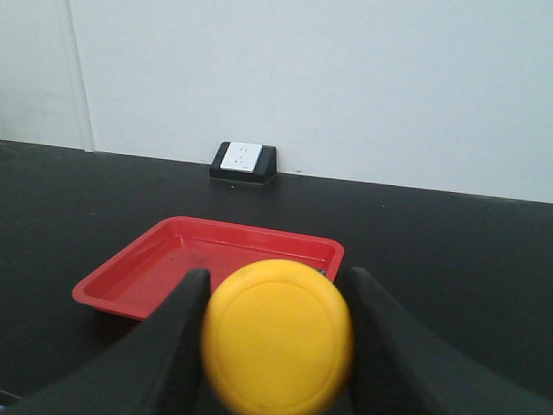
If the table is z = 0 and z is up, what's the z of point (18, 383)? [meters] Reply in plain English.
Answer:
Measured up from the table, point (18, 383) is at 0.000m.
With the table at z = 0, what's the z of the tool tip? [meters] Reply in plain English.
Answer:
The tool tip's height over the table is 0.303m.
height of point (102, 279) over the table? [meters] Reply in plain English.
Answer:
Point (102, 279) is 0.023m above the table.
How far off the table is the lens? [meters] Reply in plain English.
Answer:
The lens's height over the table is 0.378m.
